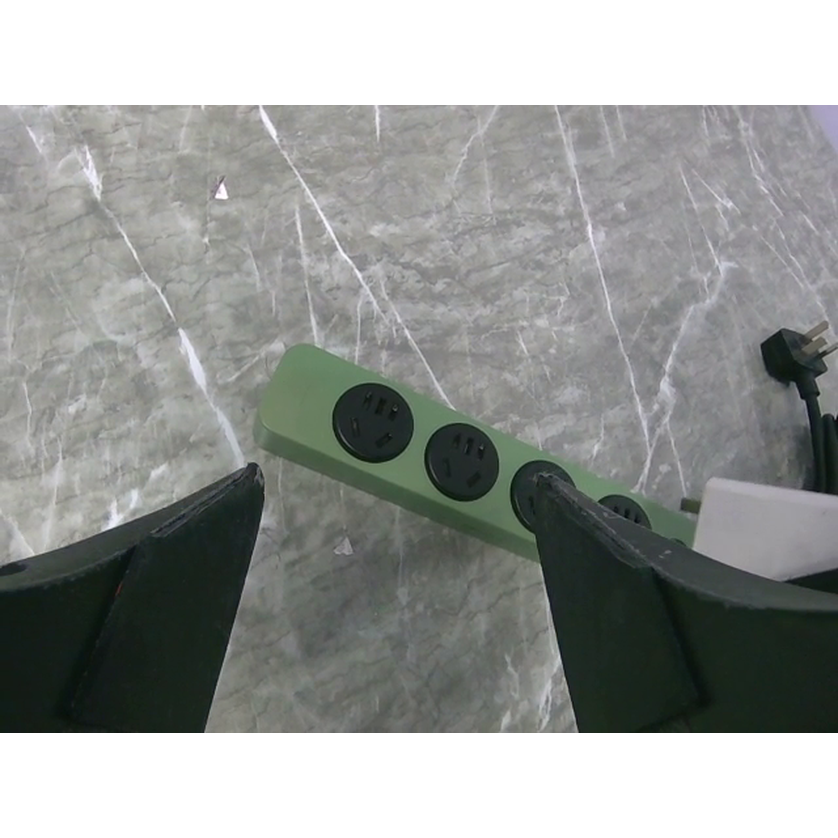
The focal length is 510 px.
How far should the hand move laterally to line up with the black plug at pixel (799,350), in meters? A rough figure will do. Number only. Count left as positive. -0.27
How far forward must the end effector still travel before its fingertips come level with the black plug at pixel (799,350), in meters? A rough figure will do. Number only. 0.19
